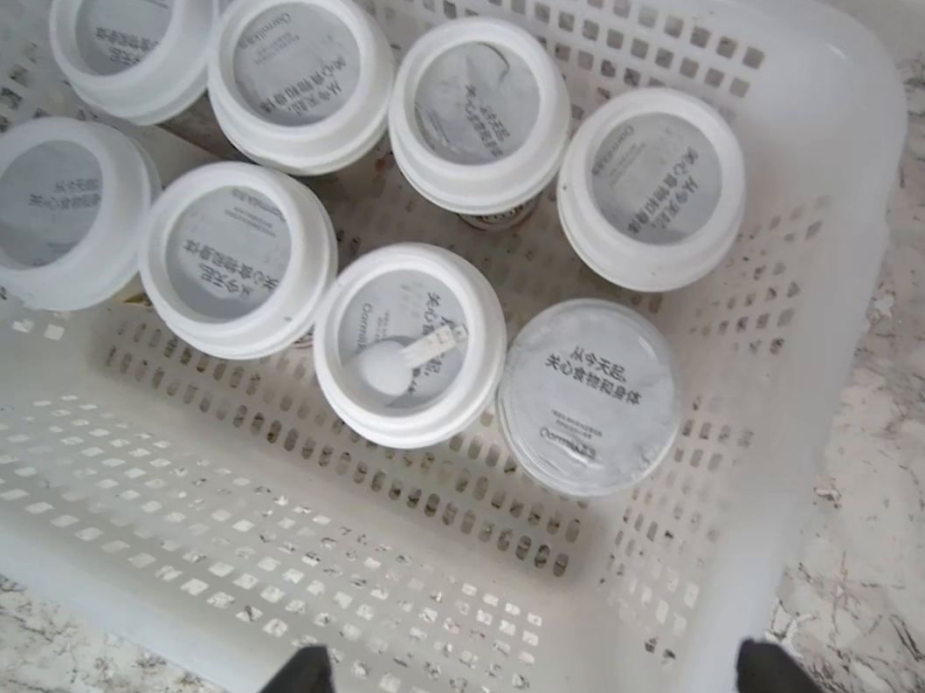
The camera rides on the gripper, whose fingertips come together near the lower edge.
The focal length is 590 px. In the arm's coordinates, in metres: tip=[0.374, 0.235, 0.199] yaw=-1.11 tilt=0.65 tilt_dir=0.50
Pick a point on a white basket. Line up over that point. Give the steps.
White basket: pixel (532, 626)
Spot straight below the gripper: (536, 544)
Error right in the picture: about -0.002 m
Error up in the picture: about -0.029 m
Picture right, in the arm's axes = (cos(yaw), sin(yaw)) = (cos(-1.11), sin(-1.11)) = (0.445, -0.896)
Picture up, in the arm's axes = (-sin(yaw), cos(yaw)) = (0.896, 0.445)
Move = error right * picture right + error up * picture up = -0.002 * (0.445, -0.896) + (-0.029) * (0.896, 0.445) = (-0.027, -0.011) m
Target = tip + move = (0.374, 0.235) + (-0.027, -0.011) = (0.347, 0.224) m
Distance to move = sqrt((-0.027)^2 + (-0.011)^2) = 0.029 m
Lined up to begin with (within 0.02 m)? 0.029 >= 0.02, so no
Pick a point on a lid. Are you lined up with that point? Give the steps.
Lid: pixel (590, 396)
Spot straight below the gripper: (536, 544)
Error right in the picture: about 0.021 m
Error up in the picture: about 0.059 m
Picture right, in the arm's axes = (cos(yaw), sin(yaw)) = (cos(-1.11), sin(-1.11)) = (0.445, -0.896)
Picture up, in the arm's axes = (-sin(yaw), cos(yaw)) = (0.896, 0.445)
Move = error right * picture right + error up * picture up = 0.021 * (0.445, -0.896) + 0.059 * (0.896, 0.445) = (0.062, 0.007) m
Target = tip + move = (0.374, 0.235) + (0.062, 0.007) = (0.436, 0.242) m
Distance to move = sqrt(0.062^2 + 0.007^2) = 0.062 m
Lined up (within 0.02 m)? 0.062 >= 0.02, so no
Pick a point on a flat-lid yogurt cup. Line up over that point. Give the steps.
Flat-lid yogurt cup: pixel (241, 243)
Spot straight below the gripper: (536, 544)
Error right in the picture: about -0.112 m
Error up in the picture: about 0.110 m
Picture right, in the arm's axes = (cos(yaw), sin(yaw)) = (cos(-1.11), sin(-1.11)) = (0.445, -0.896)
Picture up, in the arm's axes = (-sin(yaw), cos(yaw)) = (0.896, 0.445)
Move = error right * picture right + error up * picture up = -0.112 * (0.445, -0.896) + 0.110 * (0.896, 0.445) = (0.049, 0.149) m
Target = tip + move = (0.374, 0.235) + (0.049, 0.149) = (0.423, 0.384) m
Distance to move = sqrt(0.049^2 + 0.149^2) = 0.157 m
Lined up to begin with (within 0.02 m)? 0.157 >= 0.02, so no
